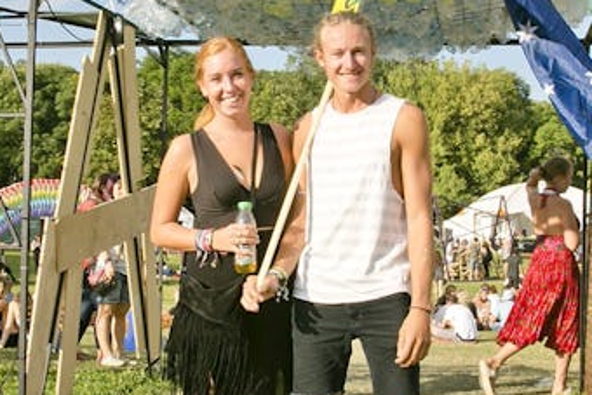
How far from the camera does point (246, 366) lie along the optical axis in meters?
3.83

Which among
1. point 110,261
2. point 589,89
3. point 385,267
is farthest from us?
point 110,261

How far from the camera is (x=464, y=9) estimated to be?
6237mm

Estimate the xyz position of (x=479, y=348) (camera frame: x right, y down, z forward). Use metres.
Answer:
(2.05, 1.69, 11.94)

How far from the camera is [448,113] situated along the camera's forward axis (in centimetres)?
5102

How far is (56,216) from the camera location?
20.7ft

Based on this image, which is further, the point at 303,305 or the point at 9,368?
the point at 9,368

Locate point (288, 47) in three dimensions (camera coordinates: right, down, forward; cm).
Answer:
(-5, -95, 686)

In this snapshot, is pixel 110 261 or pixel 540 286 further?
pixel 110 261

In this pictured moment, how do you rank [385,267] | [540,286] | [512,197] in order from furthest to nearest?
[512,197] → [540,286] → [385,267]

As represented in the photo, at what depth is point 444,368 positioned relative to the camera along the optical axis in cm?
996

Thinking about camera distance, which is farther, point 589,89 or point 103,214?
point 103,214

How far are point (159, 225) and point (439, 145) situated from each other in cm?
4765

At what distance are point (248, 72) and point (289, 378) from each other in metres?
1.14

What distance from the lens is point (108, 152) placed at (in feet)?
154

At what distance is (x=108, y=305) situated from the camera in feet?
33.0

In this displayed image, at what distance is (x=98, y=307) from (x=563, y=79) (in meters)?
6.23

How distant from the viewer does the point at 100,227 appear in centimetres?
678

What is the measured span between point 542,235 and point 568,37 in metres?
3.56

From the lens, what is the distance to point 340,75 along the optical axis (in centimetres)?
361

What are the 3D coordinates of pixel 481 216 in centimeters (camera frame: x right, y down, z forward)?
(620, 64, 3578)

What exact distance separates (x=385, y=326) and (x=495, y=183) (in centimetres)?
4815

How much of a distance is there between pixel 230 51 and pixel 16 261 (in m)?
27.7
